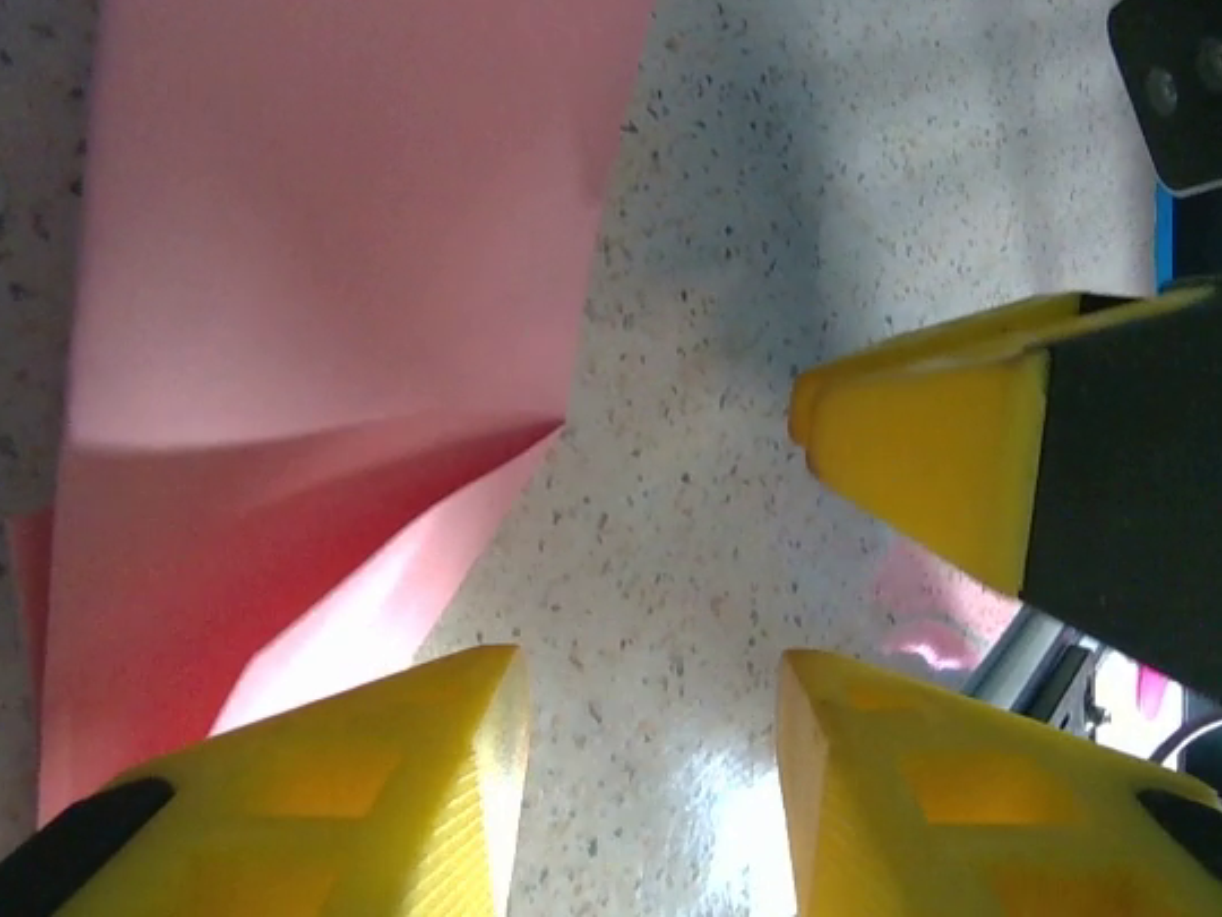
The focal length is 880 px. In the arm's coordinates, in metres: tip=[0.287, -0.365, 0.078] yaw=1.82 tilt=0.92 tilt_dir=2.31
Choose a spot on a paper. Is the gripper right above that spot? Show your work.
Paper: at (374, 32)
Going straight down, the gripper lands at: (334, 567)
Error right in the image: about 0.007 m
Error up in the image: about 0.082 m
Image right, in the arm's axes = (cos(yaw), sin(yaw)) = (cos(1.82), sin(1.82)) = (-0.247, 0.969)
Image up, in the arm's axes = (-sin(yaw), cos(yaw)) = (-0.969, -0.247)
Move = error right * image right + error up * image up = 0.007 * (-0.247, 0.969) + 0.082 * (-0.969, -0.247) = (-0.081, -0.013) m
Target = tip + move = (0.287, -0.365) + (-0.081, -0.013) = (0.206, -0.378) m
Length of the move = sqrt((-0.081)^2 + (-0.013)^2) = 0.082 m
Lined up (within 0.02 m)? 0.082 >= 0.02, so no
